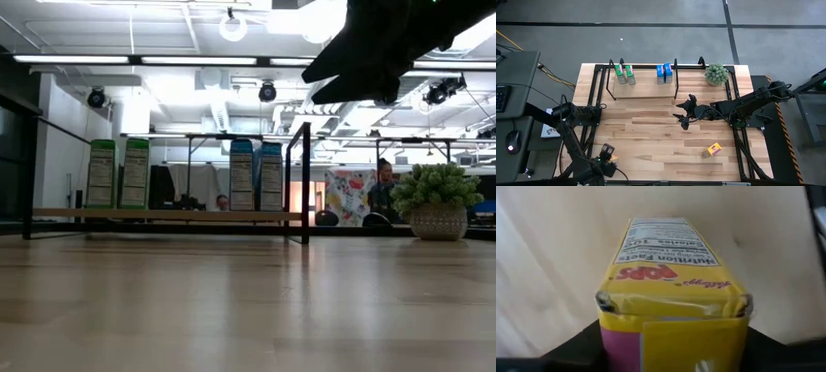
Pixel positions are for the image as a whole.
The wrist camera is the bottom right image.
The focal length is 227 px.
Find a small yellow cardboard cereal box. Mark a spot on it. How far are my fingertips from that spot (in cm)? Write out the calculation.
Where the fingertips would meet: pixel (666, 314), depth ≈ 11.0 cm
Small yellow cardboard cereal box: pixel (673, 298), depth ≈ 5.7 cm
Ahead = object depth - fingertip depth = 5.7 - 11.0 = -5.3 cm
Right of the fingertips ≈ -0.3 cm
Down from the fingertips ≈ -1.3 cm
Straight-line distance = √(ahead² + right² + down²) = √((-5.3)² + (-0.3)² + (-1.3)²) = 5.5 cm
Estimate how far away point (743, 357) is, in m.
0.066
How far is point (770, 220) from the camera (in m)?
0.164
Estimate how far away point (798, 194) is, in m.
0.155
